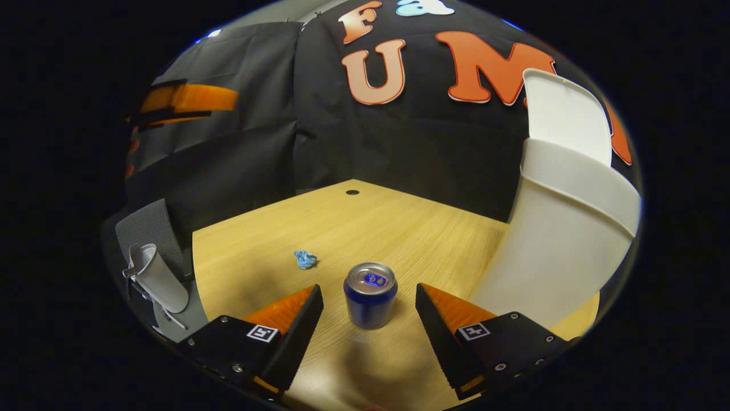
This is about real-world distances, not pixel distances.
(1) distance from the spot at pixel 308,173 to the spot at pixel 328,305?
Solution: They're about 715 mm apart.
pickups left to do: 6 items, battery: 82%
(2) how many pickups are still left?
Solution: 6 items
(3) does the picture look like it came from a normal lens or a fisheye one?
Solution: it looks like a fisheye lens, with a curved view and black around the edges.
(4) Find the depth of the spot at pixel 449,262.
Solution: Looks like 338 mm.
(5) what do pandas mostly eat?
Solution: pandas mostly eat bamboo.
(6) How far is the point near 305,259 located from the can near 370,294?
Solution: The distance is about 212 mm.
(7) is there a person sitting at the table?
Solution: no, there's nobody in view.
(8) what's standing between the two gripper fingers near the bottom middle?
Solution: it's a blue drink can with a silver top.
